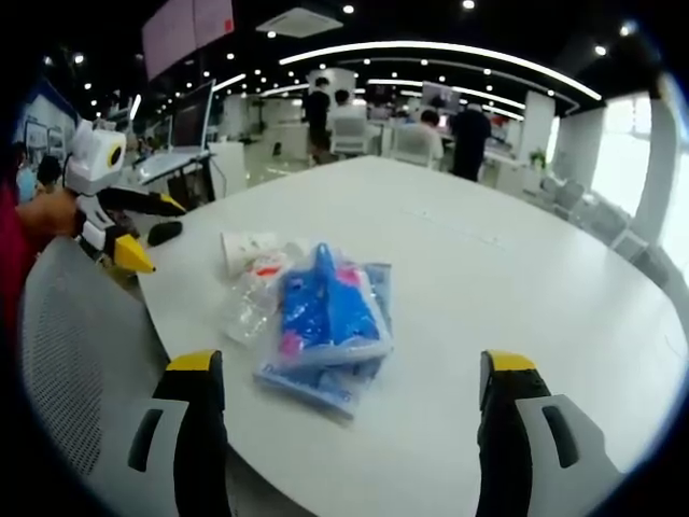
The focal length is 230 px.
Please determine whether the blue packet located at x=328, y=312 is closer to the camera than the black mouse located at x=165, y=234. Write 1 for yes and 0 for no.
1
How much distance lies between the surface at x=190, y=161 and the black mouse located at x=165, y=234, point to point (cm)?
27.2 centimetres.
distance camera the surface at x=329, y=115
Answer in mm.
2533 millimetres.
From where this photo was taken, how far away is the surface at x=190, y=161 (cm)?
52.4 centimetres.
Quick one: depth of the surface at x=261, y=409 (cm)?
17.2 centimetres.
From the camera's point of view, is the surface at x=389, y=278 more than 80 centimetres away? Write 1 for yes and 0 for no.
0
